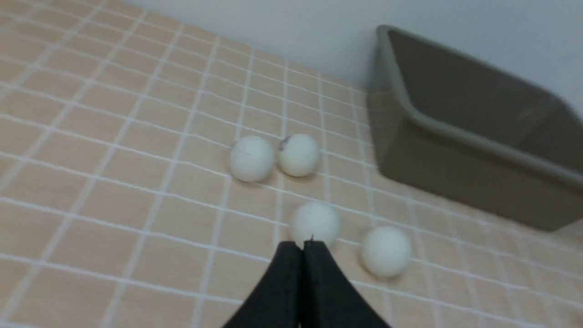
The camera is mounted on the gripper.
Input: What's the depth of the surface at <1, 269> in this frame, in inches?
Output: 8.9 inches
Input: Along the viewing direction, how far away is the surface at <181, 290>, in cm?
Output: 25.9 centimeters
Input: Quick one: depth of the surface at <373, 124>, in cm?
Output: 49.4 centimeters
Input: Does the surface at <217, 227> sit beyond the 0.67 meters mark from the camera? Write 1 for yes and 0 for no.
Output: 0
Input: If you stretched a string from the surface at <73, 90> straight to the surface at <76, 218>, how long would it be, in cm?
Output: 14.7 centimeters
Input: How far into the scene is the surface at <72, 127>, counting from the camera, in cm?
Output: 32.7 centimeters
